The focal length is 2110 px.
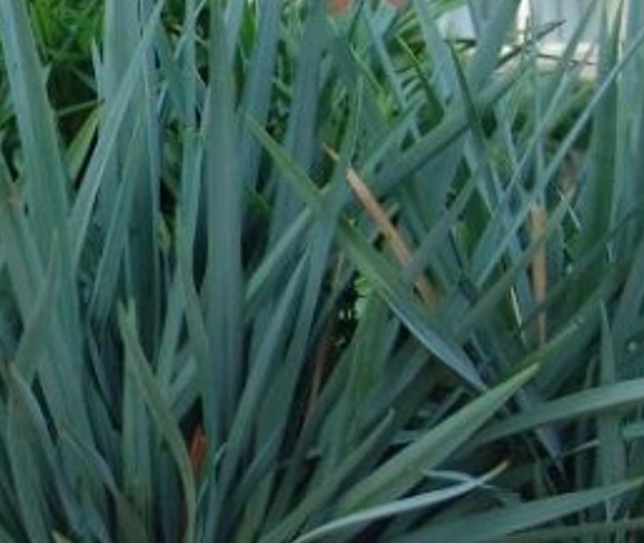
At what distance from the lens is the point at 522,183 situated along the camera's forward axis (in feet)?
9.34

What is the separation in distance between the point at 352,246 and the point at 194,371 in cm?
24

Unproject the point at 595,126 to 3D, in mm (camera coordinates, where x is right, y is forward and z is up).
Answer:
(347, 2725, 185)

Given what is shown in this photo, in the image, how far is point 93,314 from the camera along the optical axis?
2.54 meters

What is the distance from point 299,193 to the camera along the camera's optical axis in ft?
8.08

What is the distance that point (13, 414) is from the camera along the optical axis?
227 centimetres

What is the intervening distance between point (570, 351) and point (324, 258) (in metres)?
0.37

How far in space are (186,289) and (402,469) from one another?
1.02ft

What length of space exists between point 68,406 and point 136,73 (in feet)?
1.36

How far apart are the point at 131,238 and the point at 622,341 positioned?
62cm

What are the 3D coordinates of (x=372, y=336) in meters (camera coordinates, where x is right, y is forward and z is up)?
(0.06, 2.41, -0.07)

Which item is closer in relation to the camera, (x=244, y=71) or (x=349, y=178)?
(x=349, y=178)

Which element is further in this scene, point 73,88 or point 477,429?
point 73,88

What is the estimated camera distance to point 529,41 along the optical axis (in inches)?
117

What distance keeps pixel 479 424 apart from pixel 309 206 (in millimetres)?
310

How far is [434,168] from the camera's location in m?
2.66

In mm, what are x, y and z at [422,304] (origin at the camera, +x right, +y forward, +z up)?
(118, 2502, -39)

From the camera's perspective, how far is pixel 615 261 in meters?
2.59

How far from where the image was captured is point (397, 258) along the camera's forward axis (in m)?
2.56

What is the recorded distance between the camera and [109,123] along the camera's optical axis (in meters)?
2.50

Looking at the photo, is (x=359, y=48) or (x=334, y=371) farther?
(x=359, y=48)
